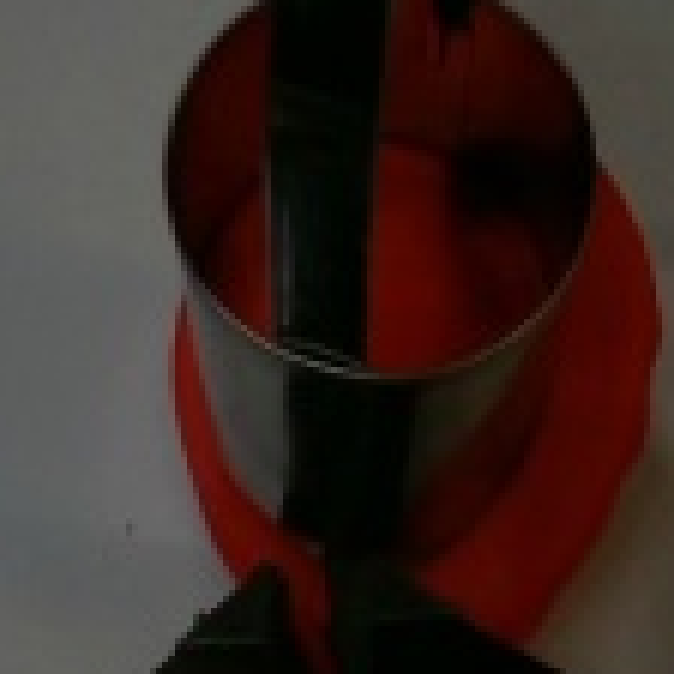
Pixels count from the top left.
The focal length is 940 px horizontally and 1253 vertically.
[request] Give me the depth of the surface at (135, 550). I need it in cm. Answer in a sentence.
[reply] The camera sees the surface at (135, 550) at a depth of 15.4 cm.
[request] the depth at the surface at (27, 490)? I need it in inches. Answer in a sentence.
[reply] The camera is separated from the surface at (27, 490) by 6.3 in.
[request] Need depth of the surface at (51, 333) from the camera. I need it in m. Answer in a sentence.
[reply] The camera is separated from the surface at (51, 333) by 0.176 m.
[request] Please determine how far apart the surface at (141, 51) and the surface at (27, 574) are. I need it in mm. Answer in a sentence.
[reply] Taking depth into account, the surface at (141, 51) and the surface at (27, 574) are 97 mm apart.
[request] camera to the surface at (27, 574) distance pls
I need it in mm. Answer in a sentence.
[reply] The z-distance from the camera to the surface at (27, 574) is 153 mm.
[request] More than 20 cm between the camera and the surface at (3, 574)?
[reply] No.
